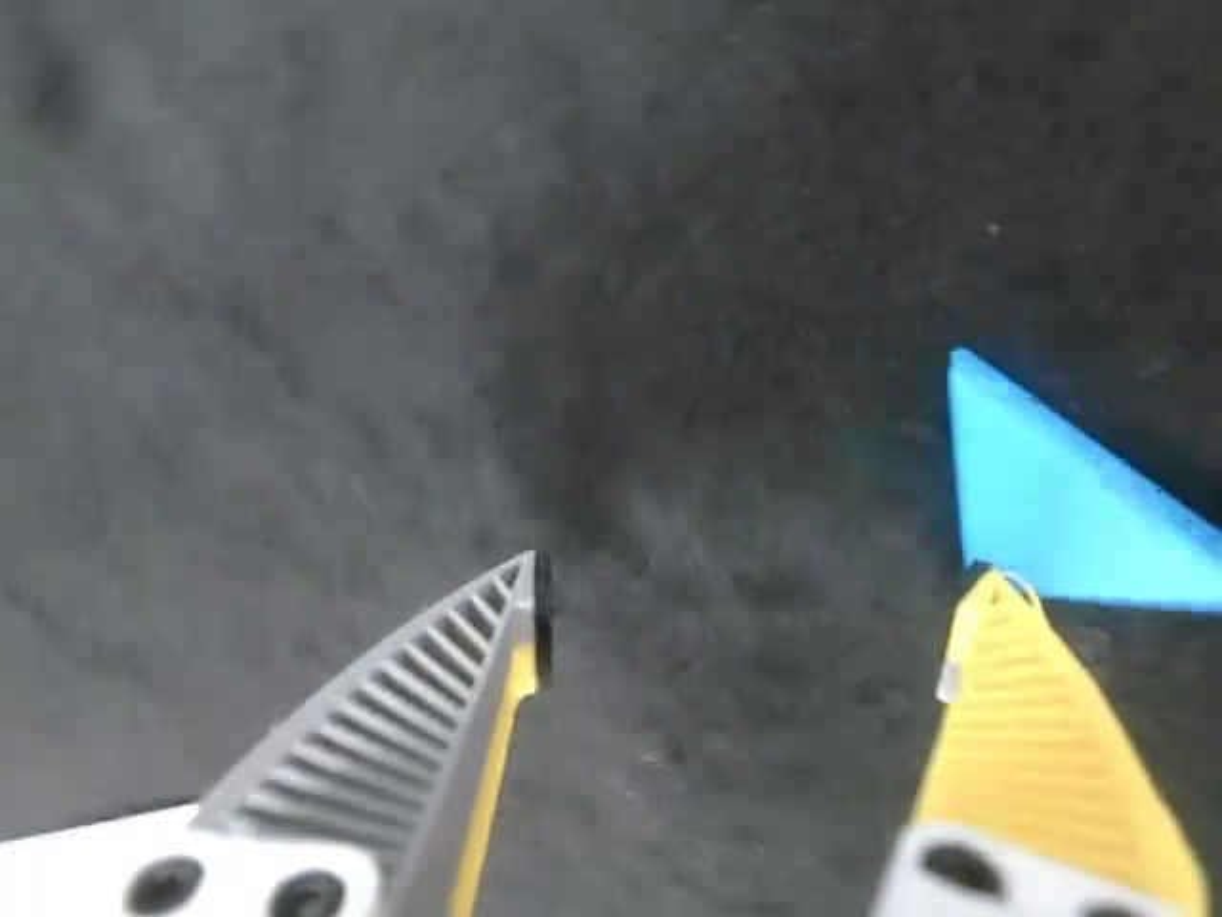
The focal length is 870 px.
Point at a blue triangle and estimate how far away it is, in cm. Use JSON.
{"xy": [1049, 511], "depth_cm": 11.0}
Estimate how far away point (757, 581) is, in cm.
12.2
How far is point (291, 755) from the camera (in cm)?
8.7
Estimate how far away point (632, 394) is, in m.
0.115
